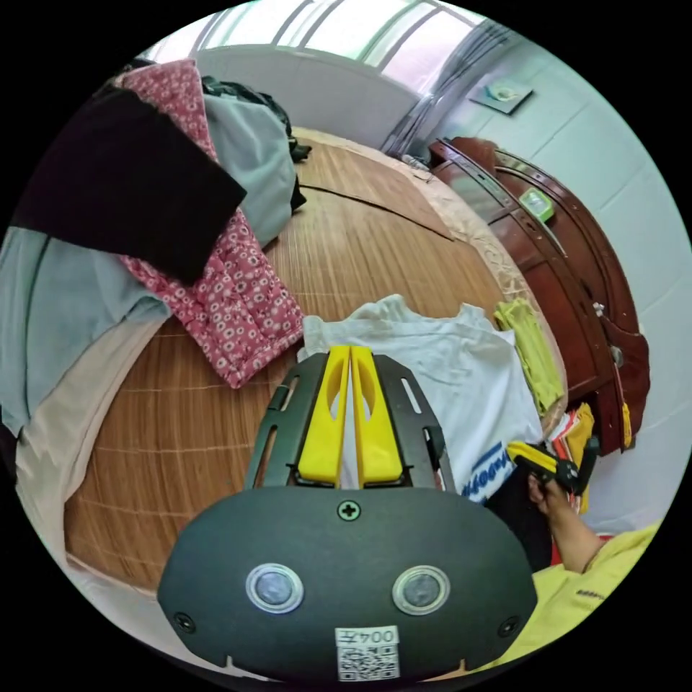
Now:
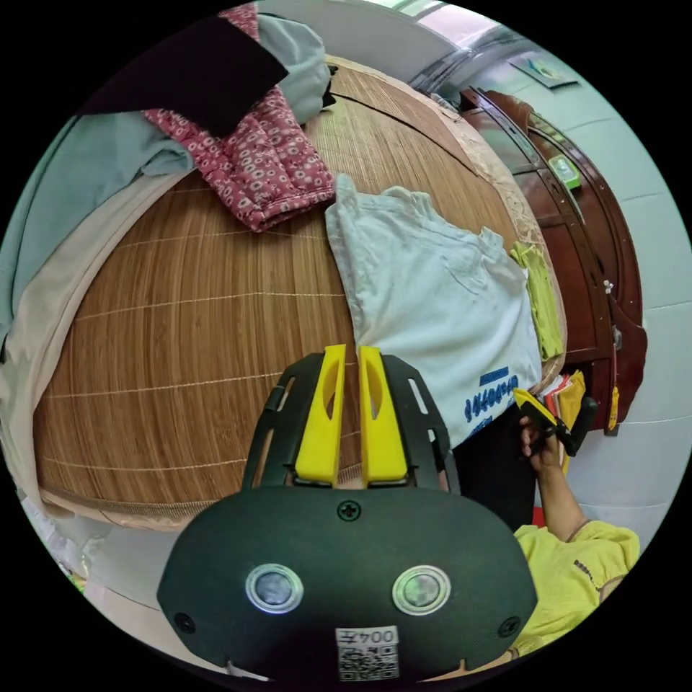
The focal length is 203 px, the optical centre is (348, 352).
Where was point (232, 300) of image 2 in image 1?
[224, 451]
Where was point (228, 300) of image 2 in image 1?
[221, 451]
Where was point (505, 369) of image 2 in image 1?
[498, 444]
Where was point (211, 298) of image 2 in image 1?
[207, 449]
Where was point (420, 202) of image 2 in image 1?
[392, 307]
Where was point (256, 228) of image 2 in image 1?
[235, 386]
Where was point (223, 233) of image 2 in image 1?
[209, 385]
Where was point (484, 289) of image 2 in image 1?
[468, 375]
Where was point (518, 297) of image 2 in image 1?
[506, 364]
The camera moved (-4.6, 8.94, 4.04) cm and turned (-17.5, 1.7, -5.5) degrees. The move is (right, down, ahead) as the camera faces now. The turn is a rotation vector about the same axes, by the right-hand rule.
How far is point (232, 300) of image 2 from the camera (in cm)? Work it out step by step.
Match in image 1: (224, 451)
Lens distortion: too large to triangulate
Depth ≈ 17.8 cm
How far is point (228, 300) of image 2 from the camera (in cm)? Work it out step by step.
Match in image 1: (221, 451)
Lens distortion: too large to triangulate
Depth ≈ 17.6 cm
